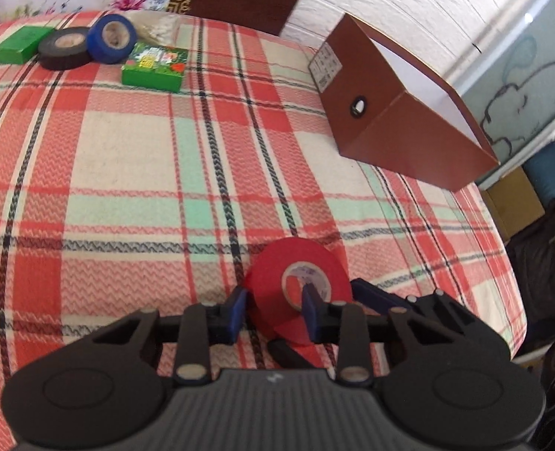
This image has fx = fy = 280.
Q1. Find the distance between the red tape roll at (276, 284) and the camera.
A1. About 15.5 centimeters

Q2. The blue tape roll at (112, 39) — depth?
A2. About 19.9 centimeters

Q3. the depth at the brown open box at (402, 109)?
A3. About 23.2 centimeters

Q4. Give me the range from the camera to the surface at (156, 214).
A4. About 16.8 centimeters

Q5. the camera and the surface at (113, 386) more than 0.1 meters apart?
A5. No

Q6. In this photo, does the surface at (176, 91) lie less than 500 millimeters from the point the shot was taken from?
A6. Yes

